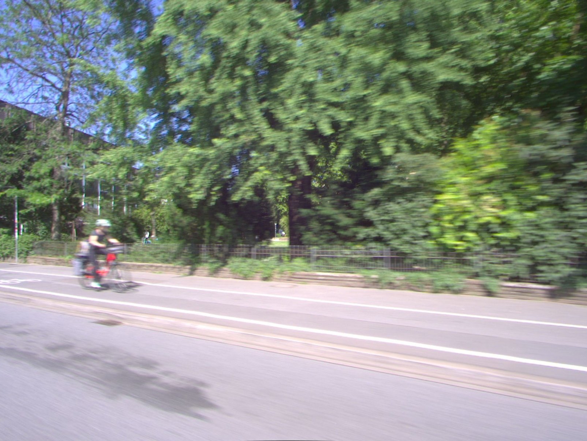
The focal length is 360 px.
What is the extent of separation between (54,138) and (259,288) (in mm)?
15018

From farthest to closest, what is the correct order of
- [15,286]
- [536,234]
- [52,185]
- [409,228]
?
[52,185], [15,286], [409,228], [536,234]

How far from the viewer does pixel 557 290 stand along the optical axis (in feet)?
23.8

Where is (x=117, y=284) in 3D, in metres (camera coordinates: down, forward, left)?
(1.49, 8.63, 4.26)

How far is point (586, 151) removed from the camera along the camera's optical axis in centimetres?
757

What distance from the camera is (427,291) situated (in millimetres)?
8372

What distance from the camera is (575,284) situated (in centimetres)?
718

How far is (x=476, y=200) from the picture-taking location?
8.04 metres

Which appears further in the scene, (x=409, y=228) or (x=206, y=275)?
(x=206, y=275)

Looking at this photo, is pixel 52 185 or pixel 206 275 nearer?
pixel 206 275

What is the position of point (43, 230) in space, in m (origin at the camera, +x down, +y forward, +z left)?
(0.83, 31.57, 22.15)

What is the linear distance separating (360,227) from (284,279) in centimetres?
256

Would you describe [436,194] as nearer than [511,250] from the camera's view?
No

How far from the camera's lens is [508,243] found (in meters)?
7.75

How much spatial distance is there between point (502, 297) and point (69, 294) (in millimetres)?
9656

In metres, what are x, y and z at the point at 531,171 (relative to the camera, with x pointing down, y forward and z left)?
(-1.08, 8.30, -5.39)

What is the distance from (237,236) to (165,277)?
2612mm

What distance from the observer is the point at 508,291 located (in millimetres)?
7642

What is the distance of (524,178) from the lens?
306 inches

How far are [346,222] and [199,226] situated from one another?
567 centimetres

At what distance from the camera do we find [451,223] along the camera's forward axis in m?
8.49

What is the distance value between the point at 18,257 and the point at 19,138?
22.9ft

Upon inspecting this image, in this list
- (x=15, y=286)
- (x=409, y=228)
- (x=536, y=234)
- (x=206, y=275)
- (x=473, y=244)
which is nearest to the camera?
(x=536, y=234)
